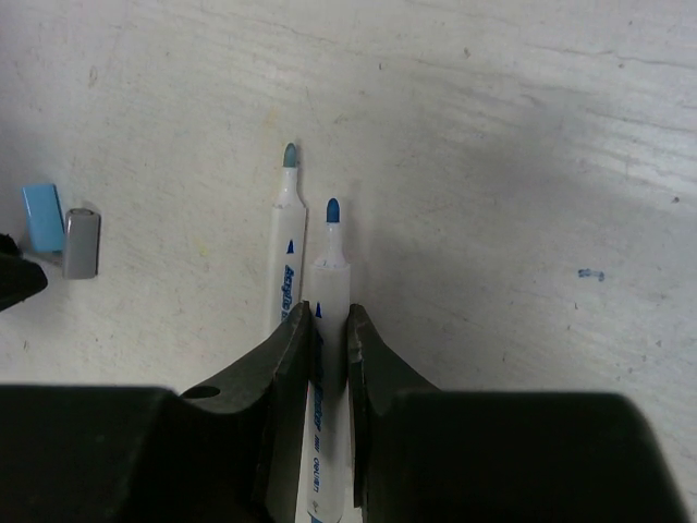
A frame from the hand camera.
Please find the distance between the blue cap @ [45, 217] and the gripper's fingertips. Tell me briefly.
The blue cap @ [45, 217] is located 14.0 cm from the end effector's fingertips.
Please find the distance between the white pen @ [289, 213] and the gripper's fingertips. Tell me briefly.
The white pen @ [289, 213] is located 3.8 cm from the end effector's fingertips.
